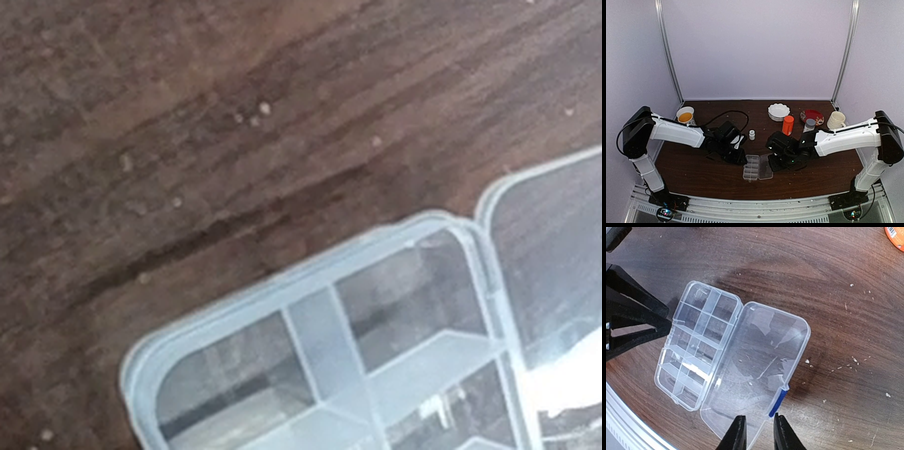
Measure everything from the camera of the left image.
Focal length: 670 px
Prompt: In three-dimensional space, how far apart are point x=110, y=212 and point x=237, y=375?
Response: About 3.3 cm apart.

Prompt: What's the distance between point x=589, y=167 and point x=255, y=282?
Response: It's about 9.1 cm.

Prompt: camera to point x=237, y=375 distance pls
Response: Point x=237, y=375 sits about 10.7 cm away.

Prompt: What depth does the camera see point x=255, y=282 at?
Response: That's 11.1 cm.

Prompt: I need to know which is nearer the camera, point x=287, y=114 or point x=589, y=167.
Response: Point x=287, y=114 is closer to the camera.

